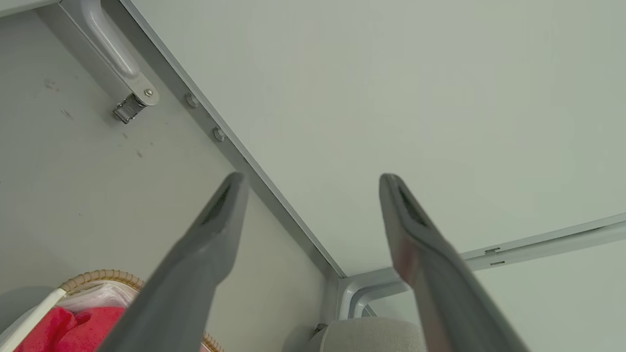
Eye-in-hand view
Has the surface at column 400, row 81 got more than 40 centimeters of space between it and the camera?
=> yes
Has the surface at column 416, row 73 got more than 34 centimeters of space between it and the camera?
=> yes
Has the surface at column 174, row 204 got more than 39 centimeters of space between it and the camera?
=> yes
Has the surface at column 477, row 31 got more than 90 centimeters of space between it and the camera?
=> no
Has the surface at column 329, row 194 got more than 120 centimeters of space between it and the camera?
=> no
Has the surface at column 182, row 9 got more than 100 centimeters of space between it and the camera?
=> no
